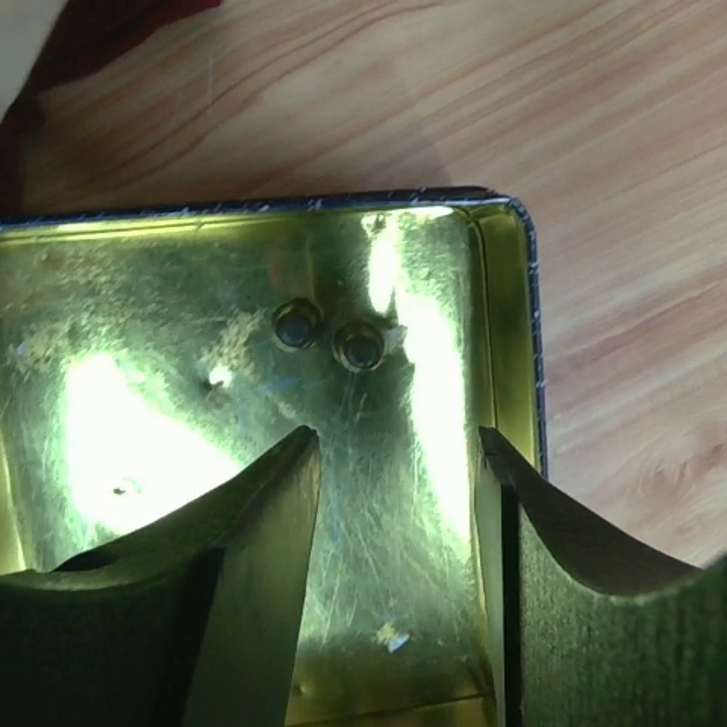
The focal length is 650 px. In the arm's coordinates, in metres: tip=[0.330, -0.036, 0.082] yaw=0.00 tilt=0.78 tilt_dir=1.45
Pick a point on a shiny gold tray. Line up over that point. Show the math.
Shiny gold tray: pixel (52, 370)
Going straight down, the gripper lands at: (381, 402)
Error right in the picture ≈ -0.100 m
Error up in the picture ≈ 0.011 m
Picture right, in the arm's axes = (cos(yaw), sin(yaw)) = (cos(0.00), sin(0.00)) = (1.000, 0.000)
Picture up, in the arm's axes = (-sin(yaw), cos(yaw)) = (0.000, 1.000)
Move = error right · picture right + error up · picture up = -0.100 · (1.000, 0.000) + 0.011 · (0.000, 1.000) = (-0.100, 0.011) m
Goal = tip + move = (0.330, -0.036) + (-0.100, 0.011) = (0.230, -0.025) m
Distance to move = √((-0.100)² + 0.011²) = 0.101 m
Already lined up (within 0.02 m)? 0.101 ≥ 0.02, so no
